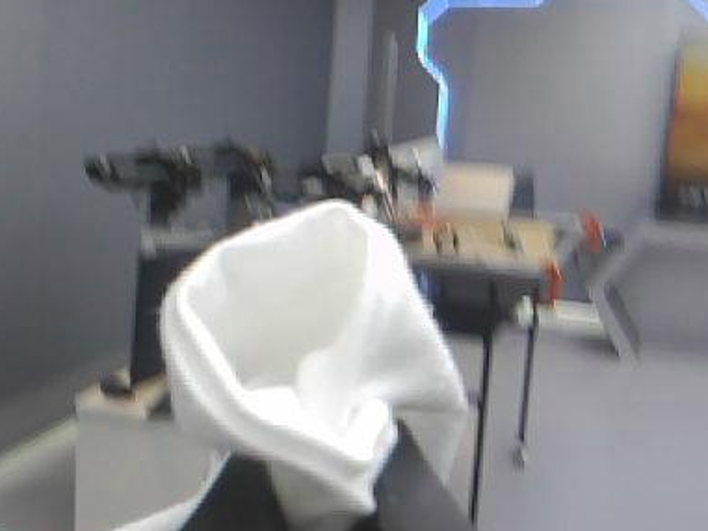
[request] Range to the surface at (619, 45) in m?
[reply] 4.92
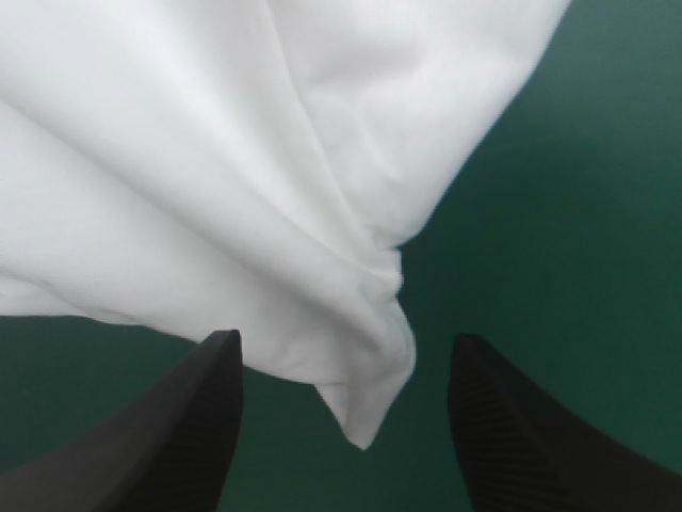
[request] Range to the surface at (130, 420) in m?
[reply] 0.08
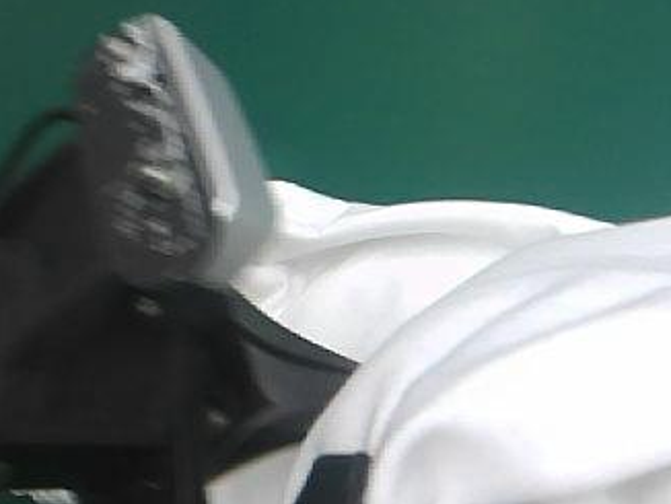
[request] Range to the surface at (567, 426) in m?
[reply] 0.10
